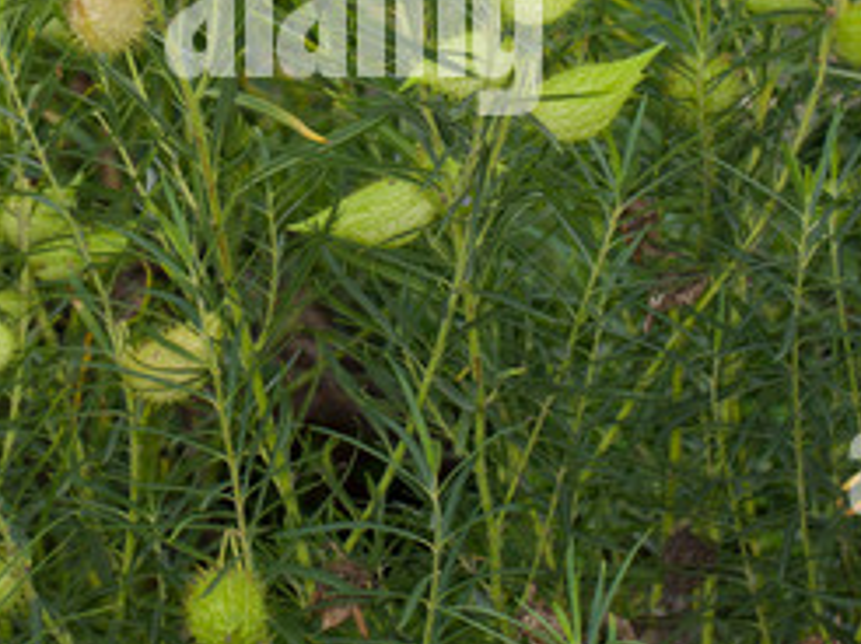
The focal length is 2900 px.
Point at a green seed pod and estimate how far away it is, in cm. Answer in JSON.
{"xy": [379, 215], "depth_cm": 108.5}
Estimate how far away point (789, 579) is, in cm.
127.8
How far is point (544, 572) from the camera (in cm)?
123.7
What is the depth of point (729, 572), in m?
1.280
